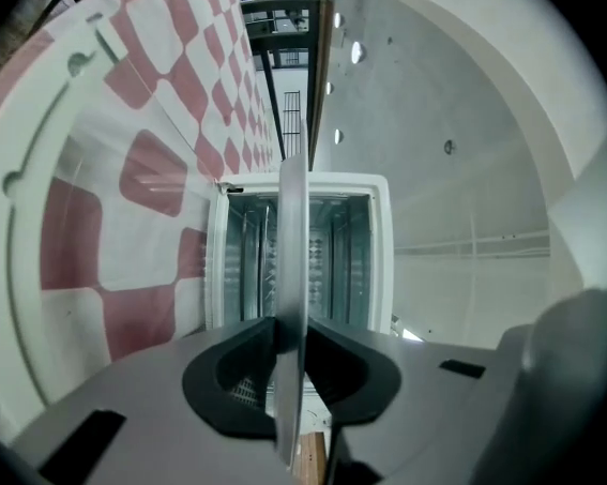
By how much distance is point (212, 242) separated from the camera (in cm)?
21.7

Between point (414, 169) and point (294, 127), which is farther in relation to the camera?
point (294, 127)

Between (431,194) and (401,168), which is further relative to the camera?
(401,168)

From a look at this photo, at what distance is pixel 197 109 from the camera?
0.161 meters

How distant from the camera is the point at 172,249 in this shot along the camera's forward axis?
14.4 centimetres

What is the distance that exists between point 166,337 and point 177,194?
0.159 metres

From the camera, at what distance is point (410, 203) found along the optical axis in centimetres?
350.9

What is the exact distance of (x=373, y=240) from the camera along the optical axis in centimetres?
22.7

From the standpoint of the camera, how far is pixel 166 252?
134 mm

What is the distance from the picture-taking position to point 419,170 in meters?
3.084

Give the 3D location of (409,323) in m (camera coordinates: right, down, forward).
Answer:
(2.438, 1.829, 3.133)

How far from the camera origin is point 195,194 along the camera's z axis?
184 millimetres

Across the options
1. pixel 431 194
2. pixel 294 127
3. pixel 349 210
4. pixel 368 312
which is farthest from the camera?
pixel 294 127

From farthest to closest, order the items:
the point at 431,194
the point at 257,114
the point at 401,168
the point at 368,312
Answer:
the point at 401,168 > the point at 431,194 > the point at 257,114 > the point at 368,312

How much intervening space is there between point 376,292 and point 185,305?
0.833 feet

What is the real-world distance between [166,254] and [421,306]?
13.179ft

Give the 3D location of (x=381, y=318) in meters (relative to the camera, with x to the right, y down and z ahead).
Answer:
(0.114, 0.108, 0.210)

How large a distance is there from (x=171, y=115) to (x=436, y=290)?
3747 mm

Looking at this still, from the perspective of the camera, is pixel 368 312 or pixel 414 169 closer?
pixel 368 312

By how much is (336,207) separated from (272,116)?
0.826m

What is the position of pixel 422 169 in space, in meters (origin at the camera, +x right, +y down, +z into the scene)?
(2.624, -1.581, 2.979)

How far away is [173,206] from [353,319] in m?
0.309

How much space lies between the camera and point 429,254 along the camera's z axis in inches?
110.19
